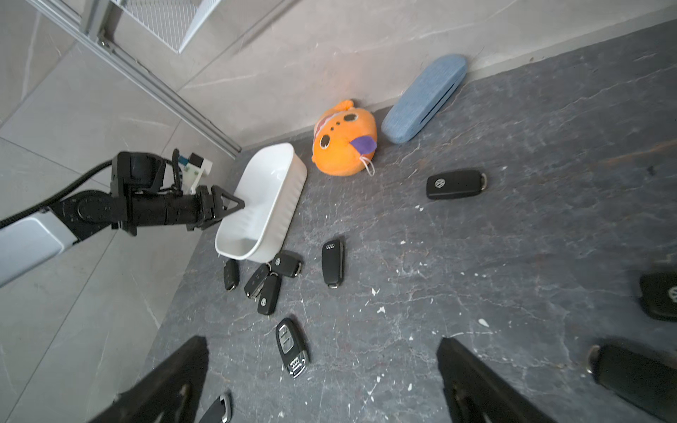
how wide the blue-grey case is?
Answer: 6.0 cm
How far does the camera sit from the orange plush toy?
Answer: 36.5 cm
